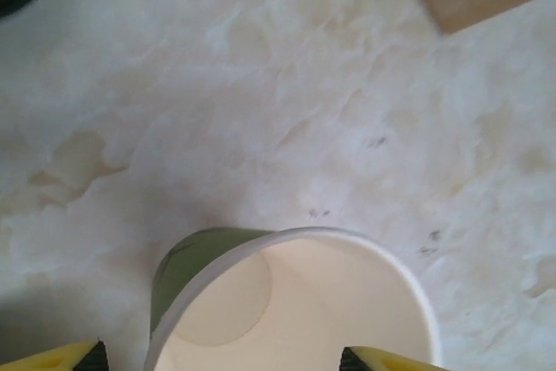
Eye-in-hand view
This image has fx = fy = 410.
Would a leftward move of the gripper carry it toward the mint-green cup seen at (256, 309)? nope
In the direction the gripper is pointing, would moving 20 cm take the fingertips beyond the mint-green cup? yep
